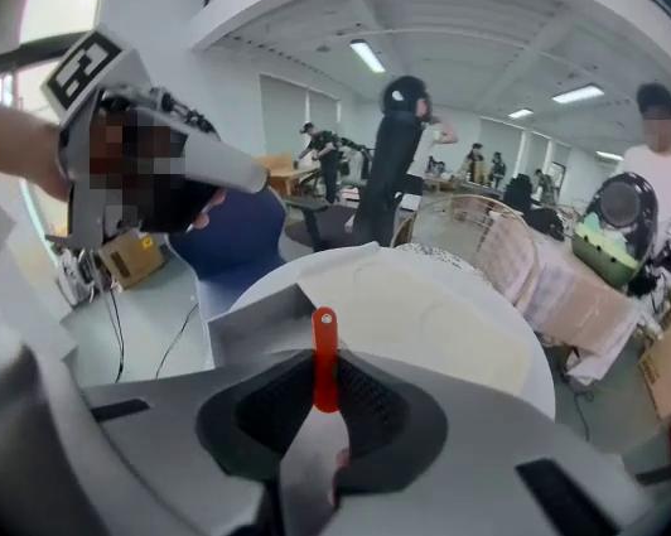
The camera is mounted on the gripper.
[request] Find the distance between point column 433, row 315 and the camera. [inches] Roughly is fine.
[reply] Around 7 inches
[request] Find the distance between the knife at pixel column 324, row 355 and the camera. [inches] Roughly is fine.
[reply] Around 4 inches
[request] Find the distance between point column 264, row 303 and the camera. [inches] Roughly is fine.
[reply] Around 9 inches
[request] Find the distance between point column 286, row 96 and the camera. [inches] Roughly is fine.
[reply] Around 109 inches
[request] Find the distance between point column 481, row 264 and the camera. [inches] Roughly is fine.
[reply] Around 38 inches
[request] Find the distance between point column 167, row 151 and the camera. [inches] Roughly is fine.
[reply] Around 3 inches
